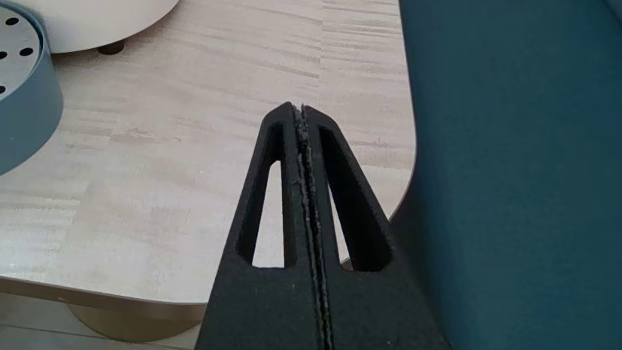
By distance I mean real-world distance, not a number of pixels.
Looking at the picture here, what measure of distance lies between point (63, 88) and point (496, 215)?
57.6 cm

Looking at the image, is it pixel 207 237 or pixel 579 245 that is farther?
pixel 579 245

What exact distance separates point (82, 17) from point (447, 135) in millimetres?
599

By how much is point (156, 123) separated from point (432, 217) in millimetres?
457

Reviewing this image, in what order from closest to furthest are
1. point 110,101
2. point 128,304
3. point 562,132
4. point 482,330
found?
point 128,304 → point 110,101 → point 482,330 → point 562,132

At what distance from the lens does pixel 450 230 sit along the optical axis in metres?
0.67

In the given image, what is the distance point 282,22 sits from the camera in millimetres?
403

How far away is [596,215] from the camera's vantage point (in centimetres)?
72.5

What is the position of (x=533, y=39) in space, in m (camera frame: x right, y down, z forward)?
(0.429, -0.266, 0.982)

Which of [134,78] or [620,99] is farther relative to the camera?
[620,99]

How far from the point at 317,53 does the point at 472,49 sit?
0.64 metres

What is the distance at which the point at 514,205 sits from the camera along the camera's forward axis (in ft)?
2.33

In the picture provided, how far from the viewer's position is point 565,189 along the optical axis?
0.75 m

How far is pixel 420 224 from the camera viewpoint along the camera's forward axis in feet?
2.21

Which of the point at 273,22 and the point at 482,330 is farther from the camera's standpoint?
the point at 482,330

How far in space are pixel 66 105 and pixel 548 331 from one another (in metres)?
0.57

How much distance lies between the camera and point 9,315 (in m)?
0.99

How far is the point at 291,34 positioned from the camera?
394 millimetres

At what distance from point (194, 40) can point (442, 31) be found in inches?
27.67

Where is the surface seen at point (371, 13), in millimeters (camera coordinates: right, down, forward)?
(52, -145, 433)

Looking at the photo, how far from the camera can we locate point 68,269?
24.1 cm

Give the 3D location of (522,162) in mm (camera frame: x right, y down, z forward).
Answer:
(311, -20, 765)

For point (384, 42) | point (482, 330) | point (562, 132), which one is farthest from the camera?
point (562, 132)
